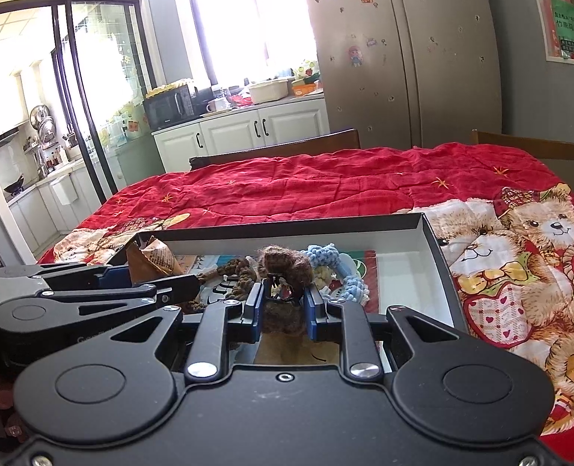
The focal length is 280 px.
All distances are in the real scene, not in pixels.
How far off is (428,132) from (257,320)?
132.1cm

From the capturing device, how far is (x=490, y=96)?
925 mm

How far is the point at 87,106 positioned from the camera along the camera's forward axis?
4.323 ft

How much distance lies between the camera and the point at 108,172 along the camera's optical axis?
5.208 ft

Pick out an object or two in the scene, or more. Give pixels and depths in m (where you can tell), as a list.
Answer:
- brown braided cord (238, 273)
- brown fuzzy knitted toy (285, 265): 0.138 m

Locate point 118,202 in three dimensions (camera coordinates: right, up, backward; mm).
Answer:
(-387, 66, -550)

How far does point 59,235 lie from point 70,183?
43.01 inches

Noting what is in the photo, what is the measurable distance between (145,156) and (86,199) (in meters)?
0.92

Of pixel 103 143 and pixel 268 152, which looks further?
pixel 103 143

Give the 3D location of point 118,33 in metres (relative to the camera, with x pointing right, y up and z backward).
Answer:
(-1.402, 1.640, -1.519)

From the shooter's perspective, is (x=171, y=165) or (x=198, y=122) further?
(x=171, y=165)

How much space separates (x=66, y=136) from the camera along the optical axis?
8.479 ft

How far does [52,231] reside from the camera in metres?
2.62

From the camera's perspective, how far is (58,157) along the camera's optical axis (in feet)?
8.42

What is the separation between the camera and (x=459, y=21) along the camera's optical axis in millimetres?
779

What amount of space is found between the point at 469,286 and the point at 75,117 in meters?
2.00

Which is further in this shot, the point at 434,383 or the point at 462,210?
the point at 462,210

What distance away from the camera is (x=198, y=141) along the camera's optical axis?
1.81 meters
